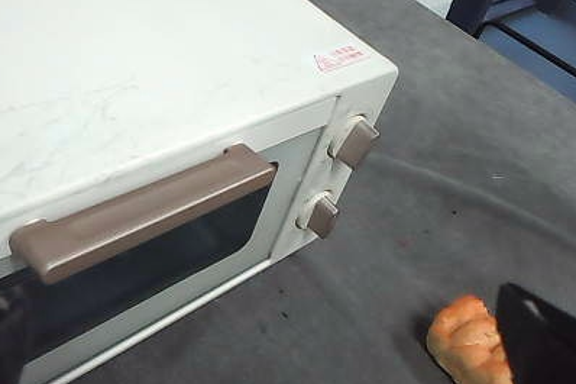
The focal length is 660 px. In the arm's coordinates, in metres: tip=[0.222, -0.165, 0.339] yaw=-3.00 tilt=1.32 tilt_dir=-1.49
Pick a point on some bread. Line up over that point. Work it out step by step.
Bread: pixel (465, 344)
Going straight down, the gripper lands: below the picture
Error right in the picture ~ 0.216 m
Error up in the picture ~ 0.243 m
Picture right, in the arm's axes = (cos(yaw), sin(yaw)) = (cos(-3.00), sin(-3.00)) = (-0.990, -0.141)
Picture up, in the arm's axes = (-sin(yaw), cos(yaw)) = (0.141, -0.990)
Move = error right * picture right + error up * picture up = 0.216 * (-0.990, -0.141) + 0.243 * (0.141, -0.990) = (-0.180, -0.271) m
Target = tip + move = (0.222, -0.165) + (-0.180, -0.271) = (0.042, -0.436) m
Length of the move = sqrt((-0.180)**2 + (-0.271)**2) = 0.325 m
Lined up before the move (within 0.02 m)? 0.325 >= 0.02, so no
